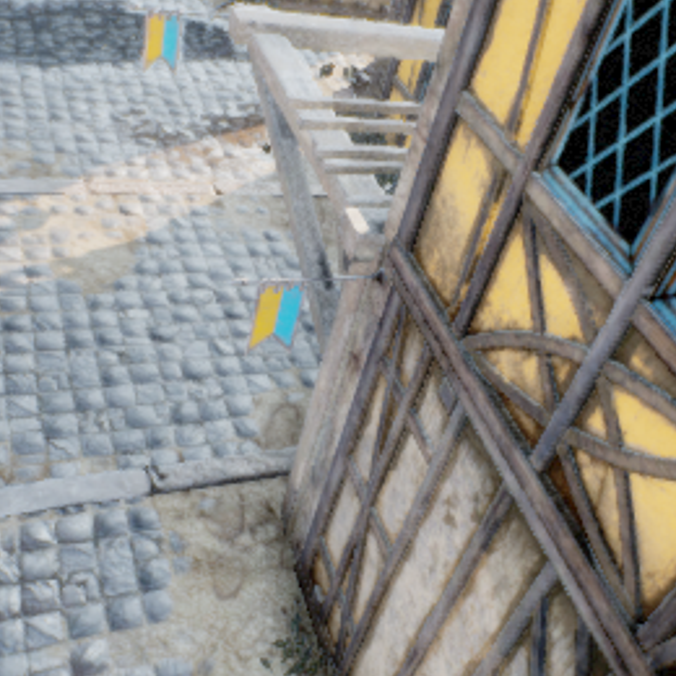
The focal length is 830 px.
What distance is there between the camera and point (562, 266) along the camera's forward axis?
3.15 m

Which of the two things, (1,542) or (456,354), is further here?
(1,542)

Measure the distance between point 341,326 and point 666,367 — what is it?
111 inches

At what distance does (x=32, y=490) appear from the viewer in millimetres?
6433

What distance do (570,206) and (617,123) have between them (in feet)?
1.25

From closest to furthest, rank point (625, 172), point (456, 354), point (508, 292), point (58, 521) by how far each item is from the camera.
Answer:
point (625, 172) → point (508, 292) → point (456, 354) → point (58, 521)

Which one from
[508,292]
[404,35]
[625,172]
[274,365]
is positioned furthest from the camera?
[274,365]

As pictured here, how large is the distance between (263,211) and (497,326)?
6.56 m

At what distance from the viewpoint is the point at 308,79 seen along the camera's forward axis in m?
6.16

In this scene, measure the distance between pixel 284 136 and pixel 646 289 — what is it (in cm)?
415

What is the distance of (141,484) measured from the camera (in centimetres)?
667

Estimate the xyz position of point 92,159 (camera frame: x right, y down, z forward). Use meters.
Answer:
(-2.83, -2.10, 9.83)

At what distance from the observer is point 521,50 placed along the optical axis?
3.32 m

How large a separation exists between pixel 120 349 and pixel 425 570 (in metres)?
4.18

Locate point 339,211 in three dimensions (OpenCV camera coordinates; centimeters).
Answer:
(2, -80, 521)

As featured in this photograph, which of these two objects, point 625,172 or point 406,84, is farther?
point 406,84

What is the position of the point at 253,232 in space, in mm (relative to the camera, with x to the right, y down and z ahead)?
(-927, -1212, 9473)

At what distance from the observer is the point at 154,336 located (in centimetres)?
791

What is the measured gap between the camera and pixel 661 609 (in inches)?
109

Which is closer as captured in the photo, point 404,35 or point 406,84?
point 404,35

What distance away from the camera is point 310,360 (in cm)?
813

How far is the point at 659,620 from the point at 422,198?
2.21 m

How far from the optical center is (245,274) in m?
8.89
